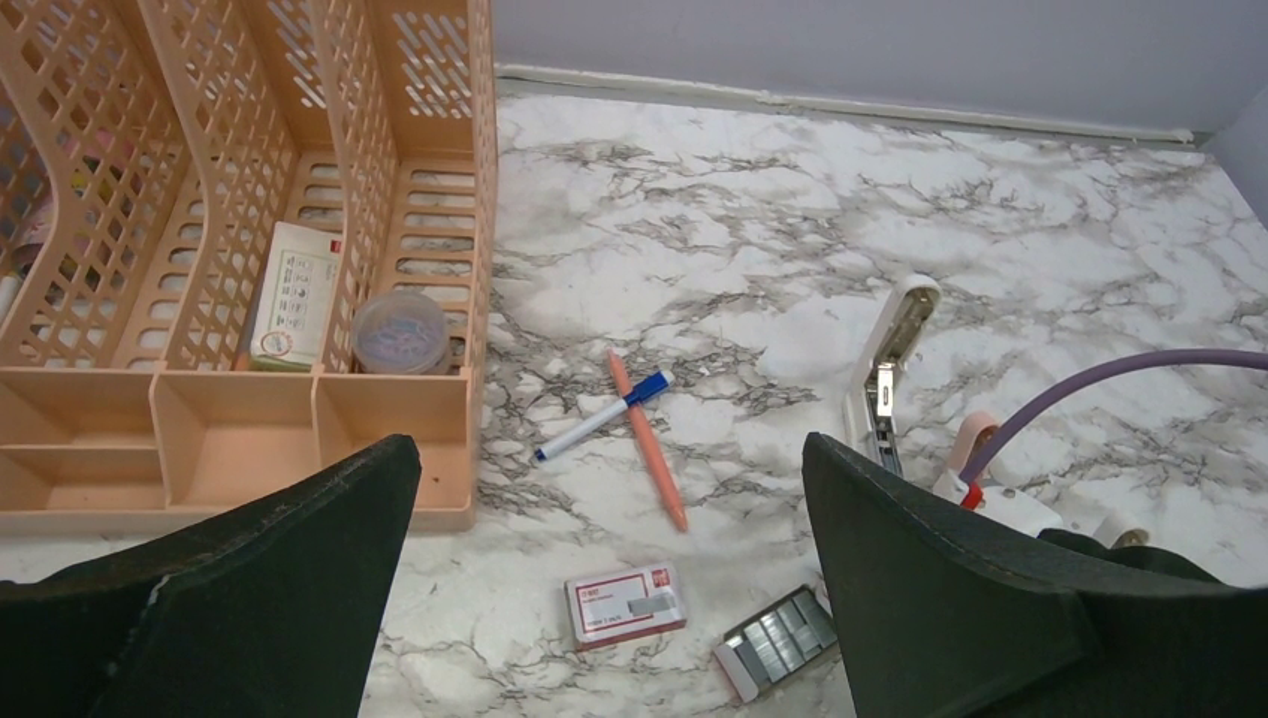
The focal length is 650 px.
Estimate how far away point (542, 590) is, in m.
0.399
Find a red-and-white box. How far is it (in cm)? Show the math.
Position in the image: (627, 606)
Edge pixels: (572, 616), (680, 594)
Size in pixels = sqrt((680 - 572)^2 + (616 - 594)^2) = 110 px
Real size ≈ 6.6 cm
Distance from the camera = focal length * real size / size in pixels = 650 * 6.6 / 110 = 39.0 cm
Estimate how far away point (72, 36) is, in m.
0.392
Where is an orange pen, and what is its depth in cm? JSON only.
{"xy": [649, 445], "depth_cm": 44.7}
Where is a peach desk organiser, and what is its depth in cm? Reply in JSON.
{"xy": [296, 111], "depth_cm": 49.8}
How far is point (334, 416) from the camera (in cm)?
38.1
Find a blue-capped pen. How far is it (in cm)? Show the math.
Position in the image: (654, 385)
Edge pixels: (537, 460), (666, 377)
Size in pixels = sqrt((666 - 537)^2 + (460 - 377)^2) = 153 px
Real size ≈ 10.6 cm
Distance from the camera = focal length * real size / size in pixels = 650 * 10.6 / 153 = 45.0 cm
